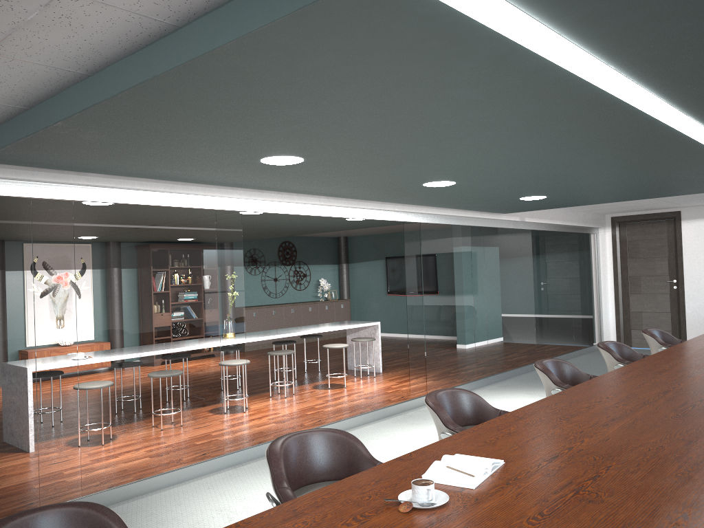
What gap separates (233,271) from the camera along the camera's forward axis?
4.56m

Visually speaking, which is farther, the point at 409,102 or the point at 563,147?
the point at 563,147

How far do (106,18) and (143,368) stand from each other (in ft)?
8.54

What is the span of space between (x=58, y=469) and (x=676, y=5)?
3.73 m

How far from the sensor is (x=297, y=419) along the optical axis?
229 inches

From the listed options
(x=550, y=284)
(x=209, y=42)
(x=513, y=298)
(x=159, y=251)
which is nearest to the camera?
(x=209, y=42)

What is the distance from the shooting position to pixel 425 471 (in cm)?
202

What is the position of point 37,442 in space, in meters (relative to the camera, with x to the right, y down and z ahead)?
(-1.80, 1.02, 3.48)

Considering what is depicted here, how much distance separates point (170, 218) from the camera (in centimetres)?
417

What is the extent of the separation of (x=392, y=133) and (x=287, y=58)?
112 centimetres

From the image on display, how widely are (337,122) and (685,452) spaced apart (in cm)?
184

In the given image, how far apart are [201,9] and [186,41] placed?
0.11m

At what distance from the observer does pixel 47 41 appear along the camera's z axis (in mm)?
2059

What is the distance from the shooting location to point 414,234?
6269mm

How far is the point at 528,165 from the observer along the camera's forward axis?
3964 millimetres

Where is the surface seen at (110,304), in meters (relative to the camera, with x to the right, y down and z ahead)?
(-1.52, 0.26, 3.83)

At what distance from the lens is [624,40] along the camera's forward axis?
1818 millimetres

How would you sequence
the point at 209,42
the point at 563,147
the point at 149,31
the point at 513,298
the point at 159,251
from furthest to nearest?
the point at 513,298, the point at 159,251, the point at 563,147, the point at 149,31, the point at 209,42

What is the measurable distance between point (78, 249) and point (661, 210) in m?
8.71

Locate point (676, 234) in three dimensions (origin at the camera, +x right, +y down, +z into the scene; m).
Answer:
(4.97, -0.45, 9.34)

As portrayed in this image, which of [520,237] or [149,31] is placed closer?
[149,31]

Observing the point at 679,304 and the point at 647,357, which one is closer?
the point at 647,357

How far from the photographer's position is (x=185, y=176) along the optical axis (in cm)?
389
